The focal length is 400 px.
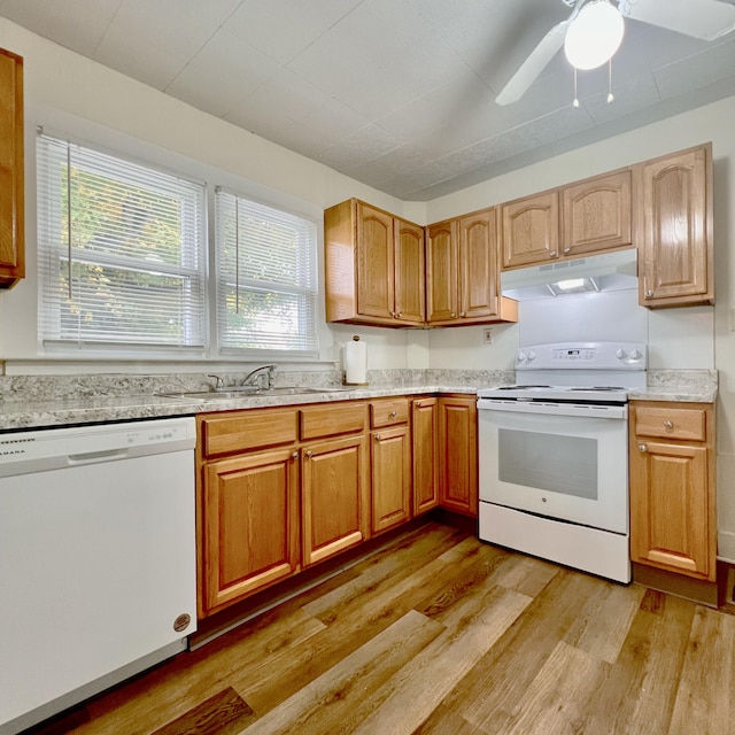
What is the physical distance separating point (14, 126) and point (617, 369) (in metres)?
3.04

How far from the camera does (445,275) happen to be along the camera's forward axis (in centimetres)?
309

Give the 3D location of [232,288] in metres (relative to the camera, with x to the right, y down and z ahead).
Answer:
(-0.78, -0.46, 2.34)

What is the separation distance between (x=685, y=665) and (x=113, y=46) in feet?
11.0

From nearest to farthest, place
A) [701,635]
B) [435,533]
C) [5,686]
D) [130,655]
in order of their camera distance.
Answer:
1. [5,686]
2. [130,655]
3. [701,635]
4. [435,533]

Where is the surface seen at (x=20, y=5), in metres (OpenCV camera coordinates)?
(-1.35, -1.40, 1.56)

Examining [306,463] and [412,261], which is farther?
[412,261]

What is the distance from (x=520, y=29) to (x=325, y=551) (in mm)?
2455

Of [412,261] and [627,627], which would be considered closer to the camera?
[627,627]

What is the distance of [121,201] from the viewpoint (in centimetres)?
192

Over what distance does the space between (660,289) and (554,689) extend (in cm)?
192

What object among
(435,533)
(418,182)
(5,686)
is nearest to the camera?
(5,686)

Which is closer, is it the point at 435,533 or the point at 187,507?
the point at 187,507

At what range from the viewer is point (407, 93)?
207cm

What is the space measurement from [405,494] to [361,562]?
46cm

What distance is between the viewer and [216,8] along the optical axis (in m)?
1.58

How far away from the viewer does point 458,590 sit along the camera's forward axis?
1935 mm

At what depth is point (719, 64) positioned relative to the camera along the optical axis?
75.0 inches

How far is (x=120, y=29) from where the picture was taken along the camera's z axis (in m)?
1.67

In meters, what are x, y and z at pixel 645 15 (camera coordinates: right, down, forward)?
(0.91, -1.15, 1.31)

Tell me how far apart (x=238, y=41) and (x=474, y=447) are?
2.41 metres

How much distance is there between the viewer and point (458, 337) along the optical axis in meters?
3.30

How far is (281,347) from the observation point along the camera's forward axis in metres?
2.58
